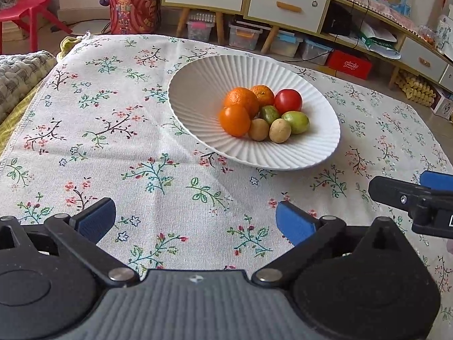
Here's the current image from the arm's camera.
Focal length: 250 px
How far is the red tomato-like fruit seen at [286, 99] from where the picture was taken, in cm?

Looks like 29.2 cm.

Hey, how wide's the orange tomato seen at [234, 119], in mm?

Approximately 32 mm.

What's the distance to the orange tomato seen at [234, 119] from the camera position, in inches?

It's 10.3 in away.

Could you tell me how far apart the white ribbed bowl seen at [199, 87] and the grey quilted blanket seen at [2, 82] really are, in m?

Approximately 0.289 m.

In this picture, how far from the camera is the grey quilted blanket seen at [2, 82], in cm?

27.7 cm from the camera.

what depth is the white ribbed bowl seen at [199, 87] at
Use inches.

I'd estimate 12.3 in.

